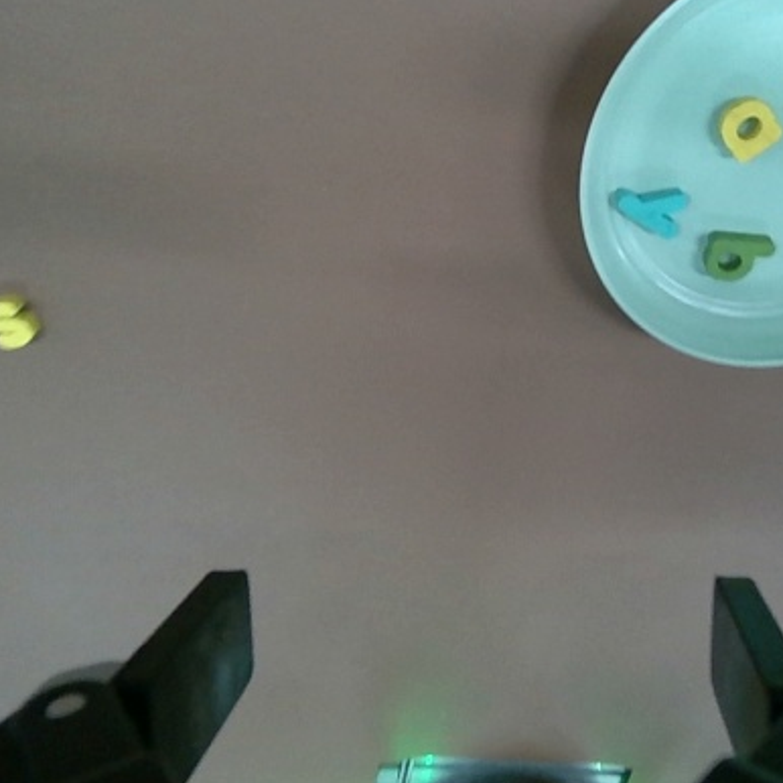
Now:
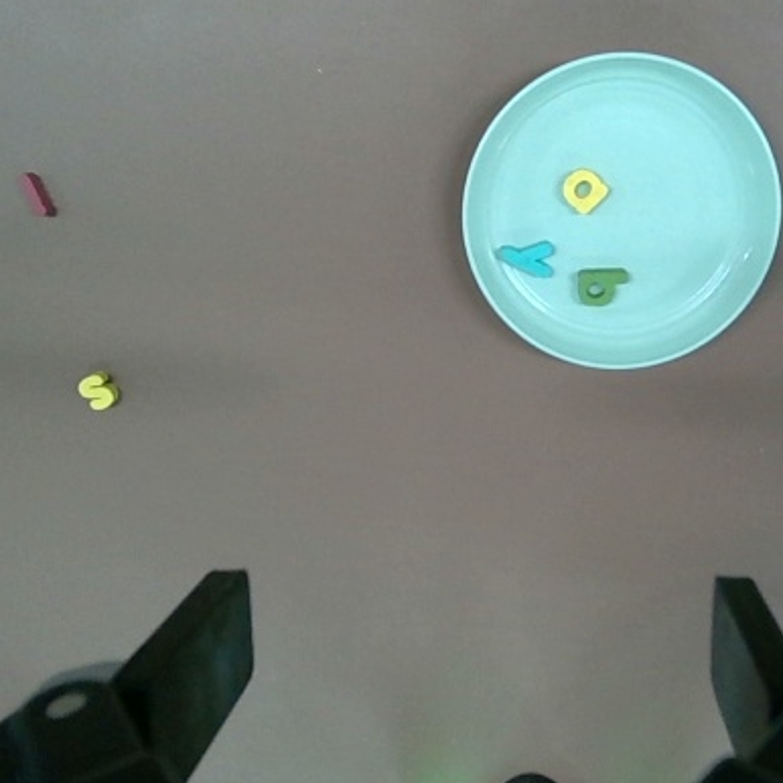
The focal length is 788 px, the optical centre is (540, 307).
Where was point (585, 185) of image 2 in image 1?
[752, 123]
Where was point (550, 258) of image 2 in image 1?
[679, 213]
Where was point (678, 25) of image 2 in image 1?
out of view
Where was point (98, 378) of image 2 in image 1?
[8, 305]
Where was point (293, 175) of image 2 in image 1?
[326, 47]
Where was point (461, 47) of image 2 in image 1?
out of view
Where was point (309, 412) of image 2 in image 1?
[314, 372]
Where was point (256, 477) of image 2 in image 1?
[233, 443]
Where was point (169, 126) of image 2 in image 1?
out of view
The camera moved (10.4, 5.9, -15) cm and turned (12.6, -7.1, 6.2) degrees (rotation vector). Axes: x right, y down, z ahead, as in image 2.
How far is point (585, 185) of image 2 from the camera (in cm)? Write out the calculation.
Match in image 1: (752, 123)
Lens distortion: small
Without the rotation = (752, 123) rotated by (-12.6, 7.1, -6.2) degrees = (840, 268)
Parallax in x = 840 - 585 = 255 px
Pixels from centre = 840 - 540 = 300 px
Depth = (focal length * move right - pixels from centre * move ahead) / parallax = (788 * 10.4 - 300 * (-15)) / 255 = (8195.2 - (-4500)) / 255 = 12695.2 / 255 = 49.8 cm
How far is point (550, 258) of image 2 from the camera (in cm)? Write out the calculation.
Match in image 1: (679, 213)
Lens distortion: small
Without the rotation = (679, 213) rotated by (-12.6, 7.1, -6.2) degrees = (780, 366)
Parallax in x = 780 - 550 = 230 px
Pixels from centre = 780 - 540 = 240 px
Depth = (focal length * move right - pixels from centre * move ahead) / parallax = (788 * 10.4 - 240 * (-15)) / 230 = (8195.2 - (-3600)) / 230 = 11795.2 / 230 = 51.3 cm
